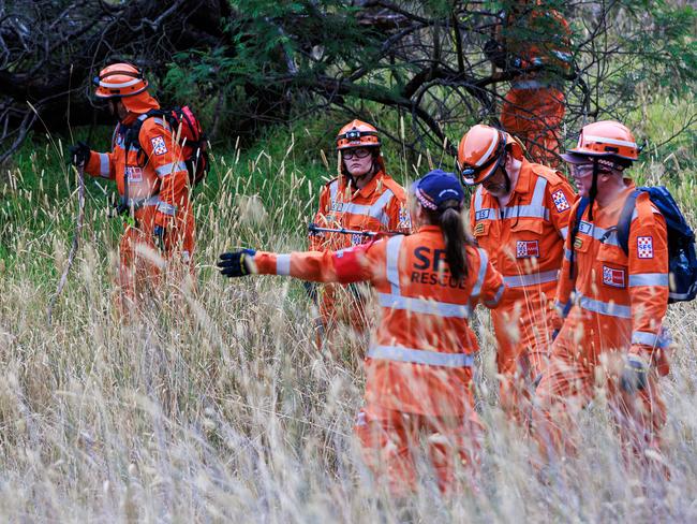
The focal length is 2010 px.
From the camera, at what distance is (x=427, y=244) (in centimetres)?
802

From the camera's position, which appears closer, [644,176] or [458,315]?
[458,315]

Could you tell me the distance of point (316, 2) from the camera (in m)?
14.8

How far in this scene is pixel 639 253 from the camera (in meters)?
8.53

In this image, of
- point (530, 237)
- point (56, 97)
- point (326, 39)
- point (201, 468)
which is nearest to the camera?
point (201, 468)

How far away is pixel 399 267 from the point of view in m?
8.02

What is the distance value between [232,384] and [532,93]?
6.06 m

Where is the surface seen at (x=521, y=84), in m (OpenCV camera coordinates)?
(1.40, -1.43, 16.16)

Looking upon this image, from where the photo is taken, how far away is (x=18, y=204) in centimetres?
1568

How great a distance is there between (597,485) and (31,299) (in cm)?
578

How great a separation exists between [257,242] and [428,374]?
4.90 m

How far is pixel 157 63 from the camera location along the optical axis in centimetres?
1812

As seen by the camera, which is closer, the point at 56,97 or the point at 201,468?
the point at 201,468

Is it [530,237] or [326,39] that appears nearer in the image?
[530,237]

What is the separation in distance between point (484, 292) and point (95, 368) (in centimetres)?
364

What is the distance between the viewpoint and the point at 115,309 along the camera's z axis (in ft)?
37.8

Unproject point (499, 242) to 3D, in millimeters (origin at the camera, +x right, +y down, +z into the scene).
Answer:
(793, -104, 10555)

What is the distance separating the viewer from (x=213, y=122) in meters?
19.0

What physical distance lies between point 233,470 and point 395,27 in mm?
8546

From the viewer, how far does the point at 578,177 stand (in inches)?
360

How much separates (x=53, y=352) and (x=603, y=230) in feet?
12.4

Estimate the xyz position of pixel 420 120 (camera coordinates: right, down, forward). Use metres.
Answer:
(0.64, -1.25, 17.83)

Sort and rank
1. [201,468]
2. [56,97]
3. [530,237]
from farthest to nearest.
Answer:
[56,97] > [530,237] > [201,468]
